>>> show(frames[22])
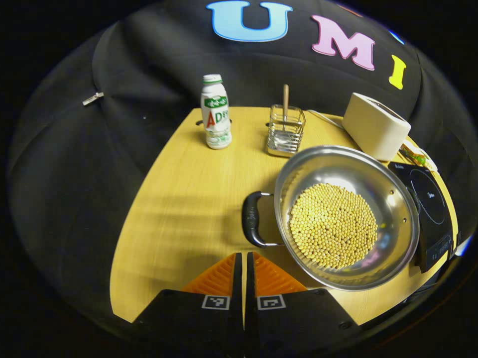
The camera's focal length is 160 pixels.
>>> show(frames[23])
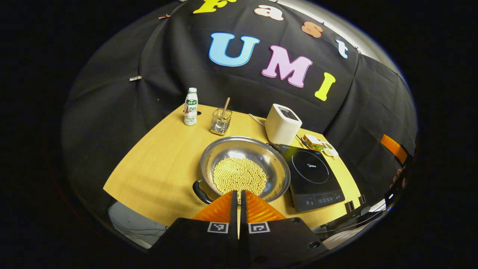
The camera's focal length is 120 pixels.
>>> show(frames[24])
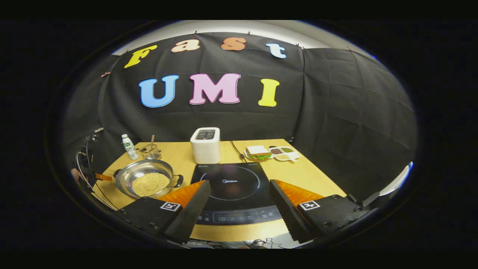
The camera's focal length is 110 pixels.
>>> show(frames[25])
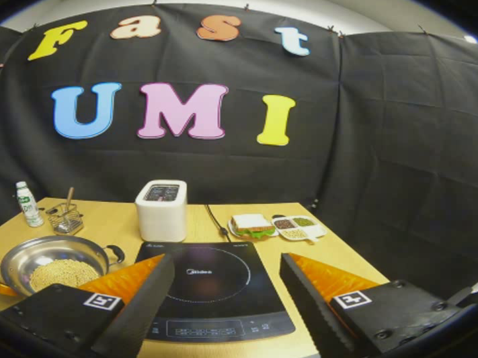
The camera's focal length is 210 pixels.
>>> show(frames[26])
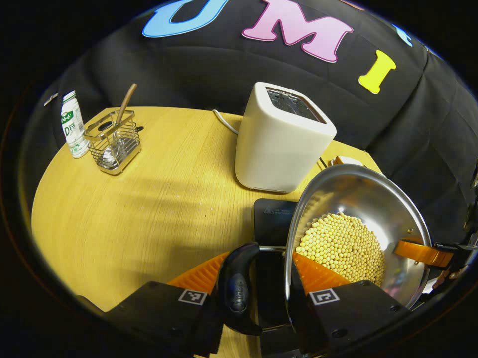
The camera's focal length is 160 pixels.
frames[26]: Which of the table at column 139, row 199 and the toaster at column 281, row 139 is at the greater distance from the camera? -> The table
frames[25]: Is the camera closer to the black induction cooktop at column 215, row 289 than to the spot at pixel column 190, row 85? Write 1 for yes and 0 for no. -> 1
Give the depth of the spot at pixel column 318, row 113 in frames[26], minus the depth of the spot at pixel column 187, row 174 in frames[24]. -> -206 mm
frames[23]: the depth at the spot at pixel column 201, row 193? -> 216 mm
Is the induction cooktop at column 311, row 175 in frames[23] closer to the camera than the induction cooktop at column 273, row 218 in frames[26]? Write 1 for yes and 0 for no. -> 0
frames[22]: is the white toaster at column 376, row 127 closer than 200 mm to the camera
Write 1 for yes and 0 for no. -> 0
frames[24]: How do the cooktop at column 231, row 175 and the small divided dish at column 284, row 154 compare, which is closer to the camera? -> The cooktop
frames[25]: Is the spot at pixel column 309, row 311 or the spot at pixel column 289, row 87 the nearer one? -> The spot at pixel column 309, row 311
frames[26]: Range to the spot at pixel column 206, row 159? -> 336 mm
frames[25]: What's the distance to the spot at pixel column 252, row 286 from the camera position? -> 334 mm
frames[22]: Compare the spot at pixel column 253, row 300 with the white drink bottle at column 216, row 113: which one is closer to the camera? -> The spot at pixel column 253, row 300
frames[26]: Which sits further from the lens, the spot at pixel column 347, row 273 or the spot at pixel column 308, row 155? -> The spot at pixel column 308, row 155
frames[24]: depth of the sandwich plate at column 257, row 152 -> 557 mm
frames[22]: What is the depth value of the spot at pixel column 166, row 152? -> 378 mm
